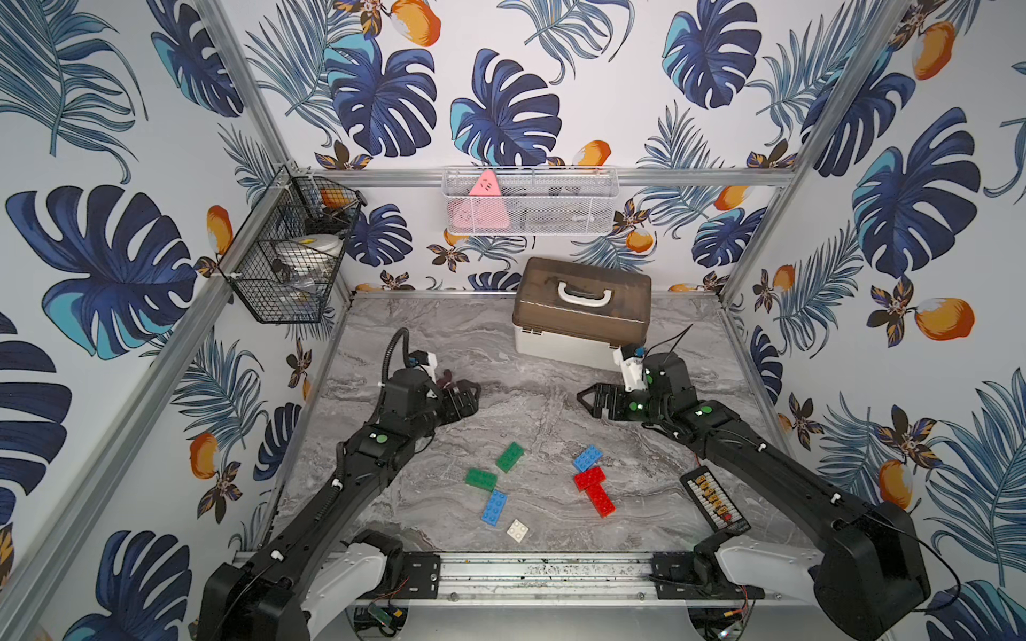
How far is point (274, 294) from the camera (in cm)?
83.8
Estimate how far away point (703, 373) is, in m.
1.059
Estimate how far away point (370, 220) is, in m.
1.073
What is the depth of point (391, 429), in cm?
62.5
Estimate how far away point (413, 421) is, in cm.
65.6
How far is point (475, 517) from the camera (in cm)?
83.3
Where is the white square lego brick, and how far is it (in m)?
(518, 530), 0.801 m
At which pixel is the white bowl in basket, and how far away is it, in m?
(331, 243), 0.851 m
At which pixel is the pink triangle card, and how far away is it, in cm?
(479, 210), 89.0 cm
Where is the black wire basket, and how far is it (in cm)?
(284, 265), 83.8 cm
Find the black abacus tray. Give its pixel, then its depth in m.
(704, 487), 0.850 m
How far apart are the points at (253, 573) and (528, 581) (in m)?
0.507
